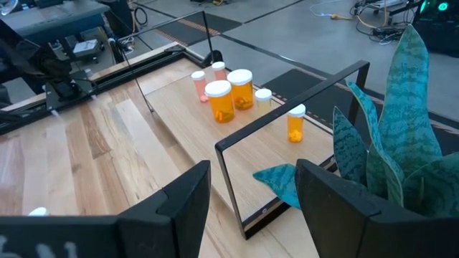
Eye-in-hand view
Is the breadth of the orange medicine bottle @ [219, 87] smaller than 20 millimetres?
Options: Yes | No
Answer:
No
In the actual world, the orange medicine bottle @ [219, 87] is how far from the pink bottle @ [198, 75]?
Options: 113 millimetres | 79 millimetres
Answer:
79 millimetres
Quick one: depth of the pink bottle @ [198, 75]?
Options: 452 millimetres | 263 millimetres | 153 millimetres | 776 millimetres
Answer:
452 millimetres
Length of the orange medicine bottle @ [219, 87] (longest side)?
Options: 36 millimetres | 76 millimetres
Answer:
76 millimetres
